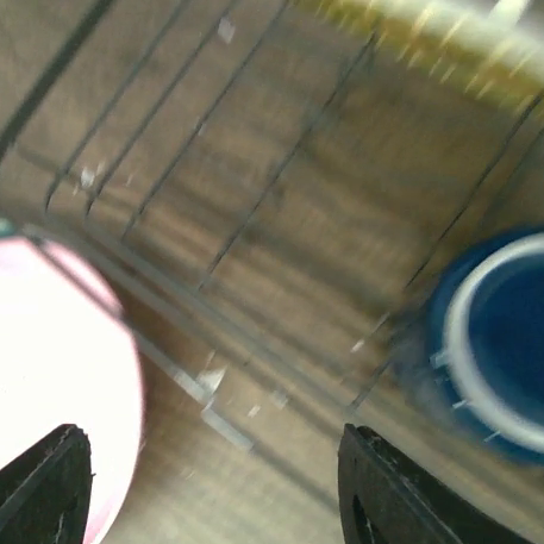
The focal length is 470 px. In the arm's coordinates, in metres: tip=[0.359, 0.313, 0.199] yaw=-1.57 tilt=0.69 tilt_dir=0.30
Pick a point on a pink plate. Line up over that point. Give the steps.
Pink plate: pixel (1, 354)
Going straight down, the gripper lands at: (290, 412)
Error right in the image ≈ -0.177 m
Error up in the image ≈ 0.034 m
Image right, in the arm's axes = (cos(yaw), sin(yaw)) = (cos(-1.57), sin(-1.57)) = (0.001, -1.000)
Image up, in the arm's axes = (-sin(yaw), cos(yaw)) = (1.000, 0.001)
Move = error right × image right + error up × image up = -0.177 × (0.001, -1.000) + 0.034 × (1.000, 0.001) = (0.034, 0.177) m
Target = tip + move = (0.359, 0.313) + (0.034, 0.177) = (0.393, 0.490) m
Distance to move = √(0.034² + 0.177²) = 0.180 m
Lined up to begin with (within 0.02 m)? 0.180 ≥ 0.02, so no
